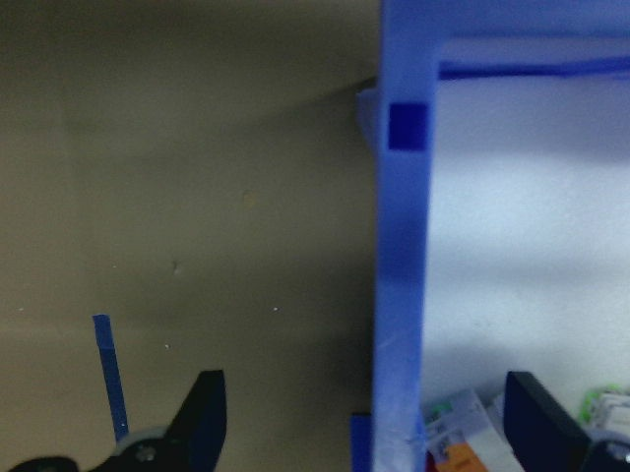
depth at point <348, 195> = 23 centimetres.
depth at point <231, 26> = 21 centimetres.
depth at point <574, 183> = 22 centimetres.
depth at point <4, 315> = 27 centimetres.
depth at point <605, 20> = 11 centimetres.
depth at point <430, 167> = 12 centimetres.
